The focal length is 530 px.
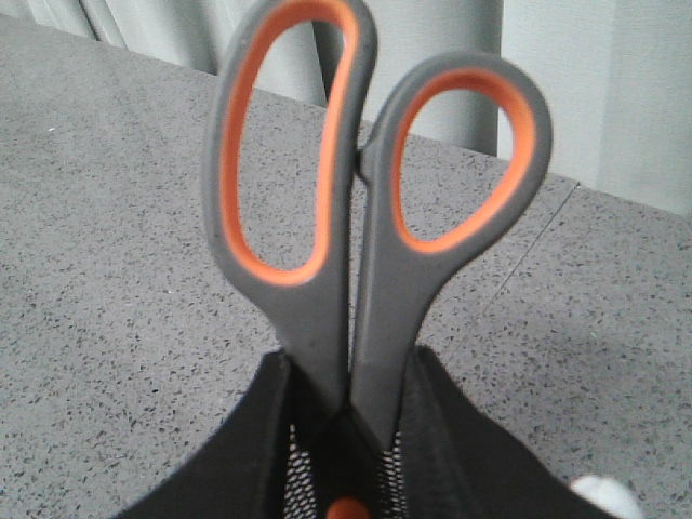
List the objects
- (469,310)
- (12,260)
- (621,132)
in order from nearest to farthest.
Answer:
(469,310)
(621,132)
(12,260)

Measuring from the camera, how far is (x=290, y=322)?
11.1 cm

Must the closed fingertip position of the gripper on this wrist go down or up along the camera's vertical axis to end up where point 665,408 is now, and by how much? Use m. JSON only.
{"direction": "down", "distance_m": 0.035}

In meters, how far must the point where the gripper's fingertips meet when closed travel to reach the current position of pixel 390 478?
0.025

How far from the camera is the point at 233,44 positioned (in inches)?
4.65

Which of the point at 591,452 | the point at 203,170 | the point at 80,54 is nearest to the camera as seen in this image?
the point at 203,170

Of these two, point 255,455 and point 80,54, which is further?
point 80,54

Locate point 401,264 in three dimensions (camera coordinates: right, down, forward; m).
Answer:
(0.010, 0.003, 0.105)

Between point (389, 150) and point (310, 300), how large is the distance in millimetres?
36

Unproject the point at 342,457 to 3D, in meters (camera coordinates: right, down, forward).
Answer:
(-0.002, 0.044, 0.113)

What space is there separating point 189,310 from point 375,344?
20.8 cm

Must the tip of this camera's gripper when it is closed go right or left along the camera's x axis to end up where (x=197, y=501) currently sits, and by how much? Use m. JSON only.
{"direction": "left", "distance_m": 0.019}

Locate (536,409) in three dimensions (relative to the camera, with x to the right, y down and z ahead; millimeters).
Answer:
(80, 69, 230)

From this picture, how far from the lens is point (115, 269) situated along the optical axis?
324 mm

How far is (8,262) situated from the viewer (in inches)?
13.43

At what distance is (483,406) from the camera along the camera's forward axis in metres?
0.234

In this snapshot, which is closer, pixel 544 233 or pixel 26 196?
pixel 544 233

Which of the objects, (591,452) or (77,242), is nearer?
(591,452)

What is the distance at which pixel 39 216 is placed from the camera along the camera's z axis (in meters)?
0.372

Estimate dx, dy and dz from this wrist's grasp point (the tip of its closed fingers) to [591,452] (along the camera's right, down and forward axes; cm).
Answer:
(9.6, 5.0, 9.6)

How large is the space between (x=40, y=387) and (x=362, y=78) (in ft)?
0.797

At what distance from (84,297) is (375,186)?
264 millimetres

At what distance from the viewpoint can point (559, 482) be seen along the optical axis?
6.7 centimetres

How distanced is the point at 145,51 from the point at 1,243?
0.952 feet

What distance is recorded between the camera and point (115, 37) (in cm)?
58.6

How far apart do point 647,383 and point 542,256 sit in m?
0.085

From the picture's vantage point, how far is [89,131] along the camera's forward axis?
1.484ft
